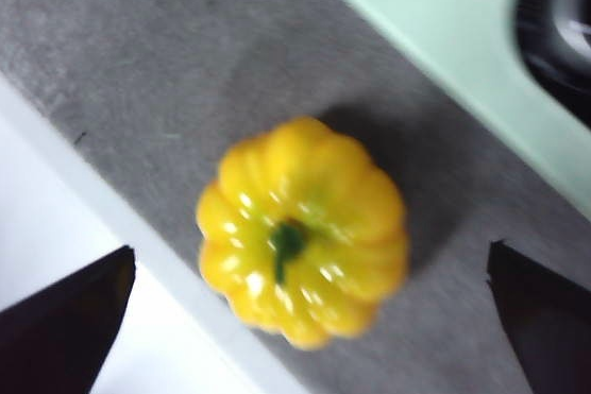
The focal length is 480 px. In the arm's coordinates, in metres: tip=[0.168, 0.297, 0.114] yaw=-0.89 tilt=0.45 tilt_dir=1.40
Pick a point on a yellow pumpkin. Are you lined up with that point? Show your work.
Yellow pumpkin: pixel (303, 230)
Spot straight below the gripper: (351, 227)
Gap right in the image ≈ -0.018 m
Gap up in the image ≈ -0.003 m
Image right, in the arm's axes = (cos(yaw), sin(yaw)) = (cos(-0.89), sin(-0.89)) = (0.629, -0.777)
Image up, in the arm's axes = (-sin(yaw), cos(yaw)) = (0.777, 0.629)
Move = gap right × image right + gap up × image up = -0.018 × (0.629, -0.777) + (-0.003) × (0.777, 0.629) = (-0.014, 0.012) m
Target = tip + move = (0.168, 0.297) + (-0.014, 0.012) = (0.154, 0.309) m
Length of the move = √((-0.014)² + 0.012²) = 0.018 m
Lined up (within 0.02 m)? 0.018 < 0.02, so yes
